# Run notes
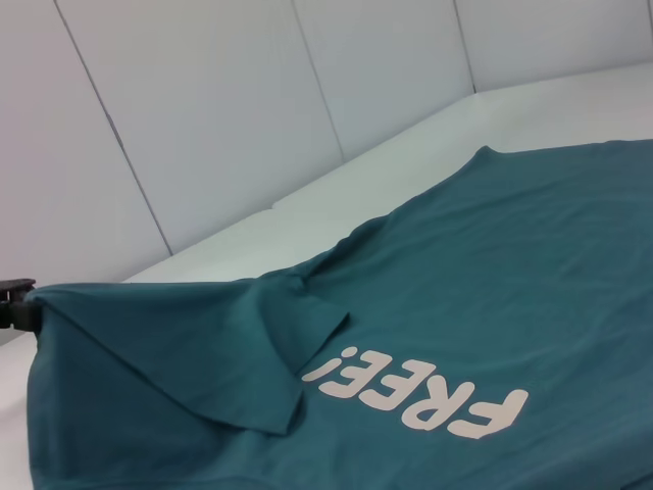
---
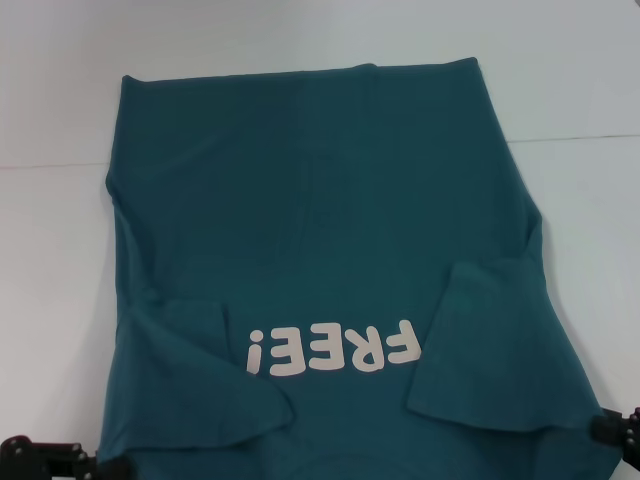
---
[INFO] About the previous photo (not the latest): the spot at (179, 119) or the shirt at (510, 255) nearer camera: The shirt at (510, 255)
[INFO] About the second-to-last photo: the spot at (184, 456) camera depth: 42.3 cm
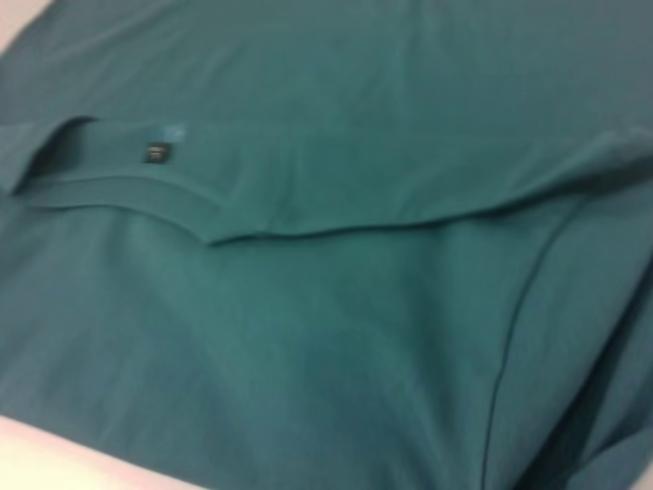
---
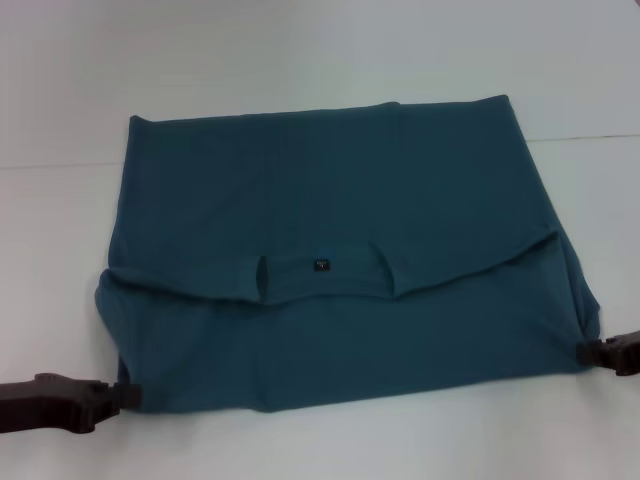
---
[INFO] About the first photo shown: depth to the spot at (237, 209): 105.6 cm
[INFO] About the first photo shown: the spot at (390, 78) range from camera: 123.1 cm
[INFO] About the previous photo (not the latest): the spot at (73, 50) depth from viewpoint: 46.8 cm
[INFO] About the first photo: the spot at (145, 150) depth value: 94.7 cm
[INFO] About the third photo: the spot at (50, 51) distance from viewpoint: 48.0 cm
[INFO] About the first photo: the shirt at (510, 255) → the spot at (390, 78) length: 75.0 cm
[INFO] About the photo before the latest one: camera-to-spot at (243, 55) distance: 40.4 cm
